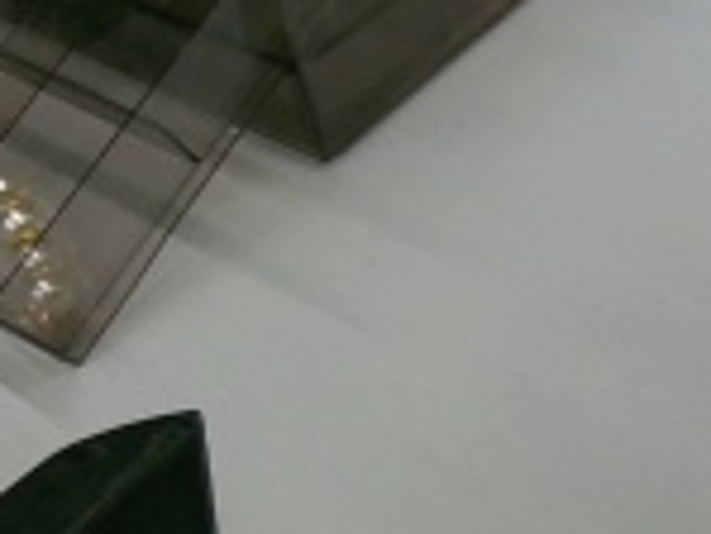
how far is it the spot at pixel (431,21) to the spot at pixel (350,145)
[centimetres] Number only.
4.8
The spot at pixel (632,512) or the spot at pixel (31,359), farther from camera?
spot at pixel (31,359)
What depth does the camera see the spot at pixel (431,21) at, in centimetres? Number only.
34.4
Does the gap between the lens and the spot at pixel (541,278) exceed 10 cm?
Yes.
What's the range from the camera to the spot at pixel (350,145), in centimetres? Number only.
34.0
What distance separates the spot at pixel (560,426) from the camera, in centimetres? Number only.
24.7
